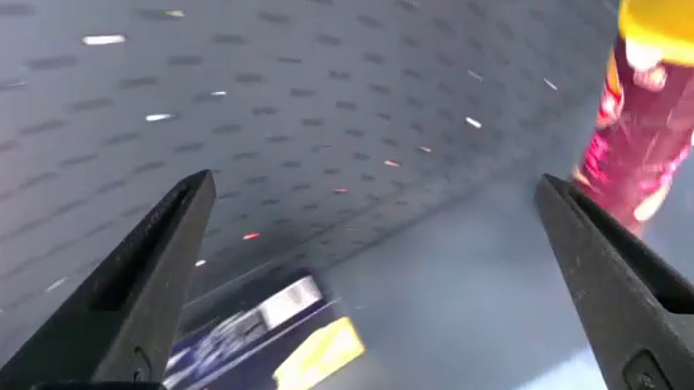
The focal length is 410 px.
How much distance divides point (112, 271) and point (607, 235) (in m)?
0.114

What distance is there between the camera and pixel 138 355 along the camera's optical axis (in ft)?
0.255

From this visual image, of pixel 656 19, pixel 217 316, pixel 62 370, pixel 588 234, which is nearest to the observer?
pixel 62 370

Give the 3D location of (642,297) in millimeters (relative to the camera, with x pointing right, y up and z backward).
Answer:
(59, -20, -81)

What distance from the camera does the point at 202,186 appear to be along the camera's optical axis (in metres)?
0.119

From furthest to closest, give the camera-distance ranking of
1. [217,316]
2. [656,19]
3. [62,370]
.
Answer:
[217,316] > [656,19] > [62,370]

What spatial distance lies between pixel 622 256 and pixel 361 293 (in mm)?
283

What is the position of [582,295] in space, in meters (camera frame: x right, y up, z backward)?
(0.058, -0.025, -0.100)

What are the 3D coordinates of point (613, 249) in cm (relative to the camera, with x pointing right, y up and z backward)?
(6.1, -1.2, -9.4)

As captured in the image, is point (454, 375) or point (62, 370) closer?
point (62, 370)

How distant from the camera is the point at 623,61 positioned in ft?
0.726

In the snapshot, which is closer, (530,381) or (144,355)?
(144,355)

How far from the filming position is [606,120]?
0.248 m

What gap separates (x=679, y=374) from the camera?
70mm

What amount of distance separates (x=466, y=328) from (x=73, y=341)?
314mm

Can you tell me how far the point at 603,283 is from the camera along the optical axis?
0.092 meters

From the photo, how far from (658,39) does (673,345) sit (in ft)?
0.621

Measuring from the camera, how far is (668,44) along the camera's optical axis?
7.84 inches

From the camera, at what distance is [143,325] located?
8.0 centimetres

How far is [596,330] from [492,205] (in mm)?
303

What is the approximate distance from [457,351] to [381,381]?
0.065 metres

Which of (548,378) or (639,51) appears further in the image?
(548,378)

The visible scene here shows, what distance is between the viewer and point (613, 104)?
9.40 inches
